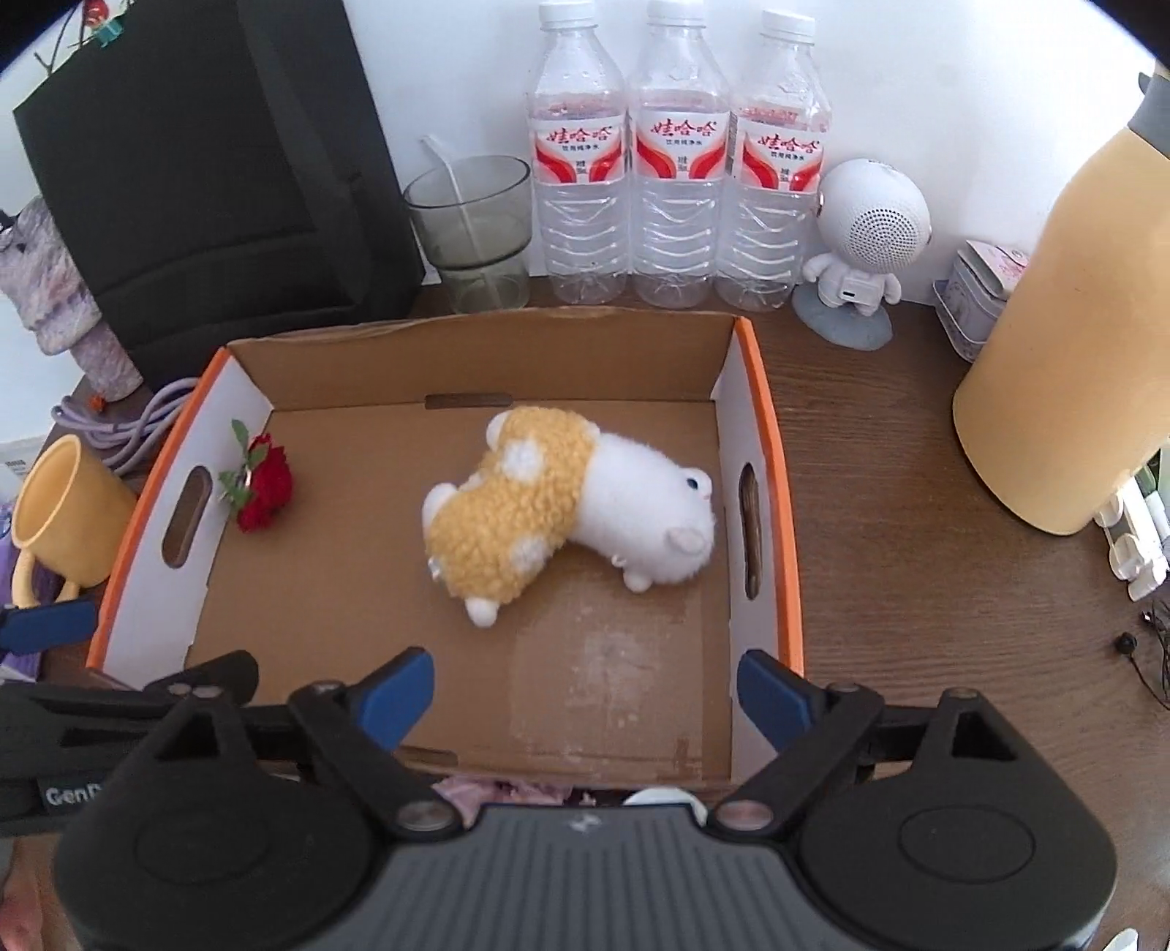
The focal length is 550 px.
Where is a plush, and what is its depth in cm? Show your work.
Pixel: (554, 480)
Edges: (424, 534), (703, 471)
Size in the image = √((703 − 424)² + (534 − 471)²) = 286 px
Actual size ≈ 13.4 cm
Depth = focal length × actual size ÷ size in the image = 550 × 13.4 ÷ 286 = 25.8 cm
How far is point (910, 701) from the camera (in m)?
0.232
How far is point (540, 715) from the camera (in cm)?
24.2
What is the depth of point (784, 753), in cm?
6.9
